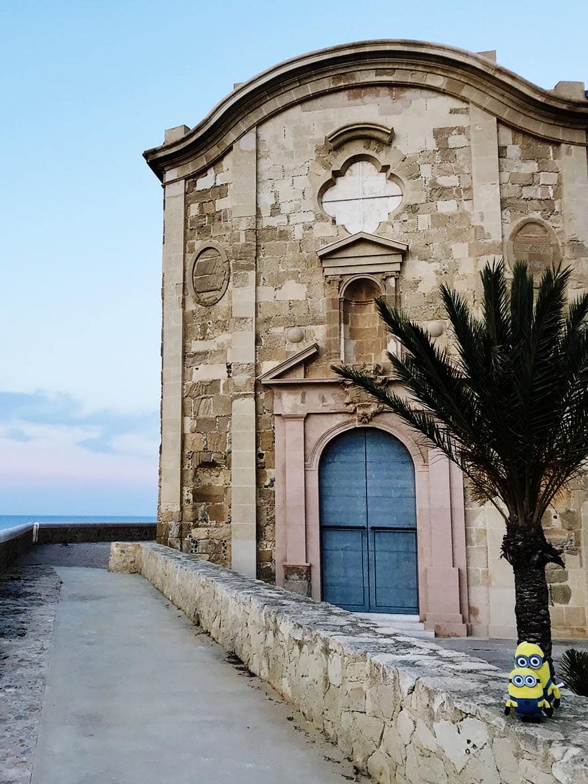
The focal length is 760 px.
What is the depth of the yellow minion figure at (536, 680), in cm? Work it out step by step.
Endpoints: (532, 642), (532, 720)
Real span ≈ 27.6 cm
Apparent span = 720 − 642 = 78 px
Depth = focal length × real span ÷ apparent span = 760 × 27.6 ÷ 78 = 268.9 cm
